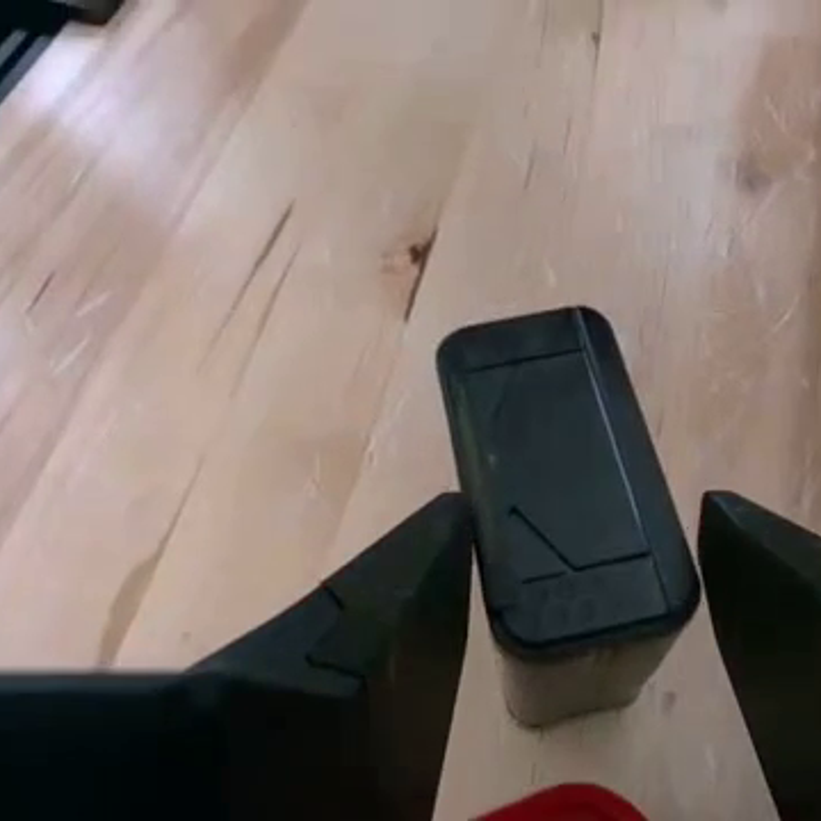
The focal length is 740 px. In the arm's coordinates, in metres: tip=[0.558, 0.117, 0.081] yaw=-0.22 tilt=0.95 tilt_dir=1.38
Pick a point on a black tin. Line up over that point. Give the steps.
Black tin: pixel (557, 502)
Going straight down, the gripper lands at: (589, 536)
Error right in the image ~ -0.005 m
Error up in the image ~ 0.004 m
Image right, in the arm's axes = (cos(yaw), sin(yaw)) = (cos(-0.22), sin(-0.22)) = (0.976, -0.218)
Image up, in the arm's axes = (-sin(yaw), cos(yaw)) = (0.218, 0.976)
Move = error right * image right + error up * image up = -0.005 * (0.976, -0.218) + 0.004 * (0.218, 0.976) = (-0.004, 0.005) m
New position = tip + move = (0.558, 0.117) + (-0.004, 0.005) = (0.554, 0.122) m
Distance to move = sqrt((-0.004)**2 + 0.005**2) = 0.006 m
Lined up before moving (within 0.02 m)? 0.006 < 0.02, so yes
